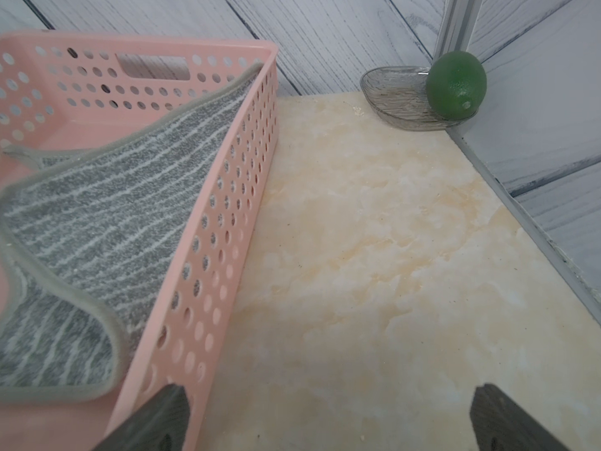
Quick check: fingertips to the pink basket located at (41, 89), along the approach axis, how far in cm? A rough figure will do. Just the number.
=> 22
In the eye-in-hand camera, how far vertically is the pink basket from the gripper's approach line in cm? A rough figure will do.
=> 7 up
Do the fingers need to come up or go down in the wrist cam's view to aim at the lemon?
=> up
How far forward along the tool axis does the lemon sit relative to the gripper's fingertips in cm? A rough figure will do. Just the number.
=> 28
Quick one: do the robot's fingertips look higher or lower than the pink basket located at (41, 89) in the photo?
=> lower
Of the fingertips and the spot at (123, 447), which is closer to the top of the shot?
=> the fingertips
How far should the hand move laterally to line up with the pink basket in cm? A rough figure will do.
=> 28 left
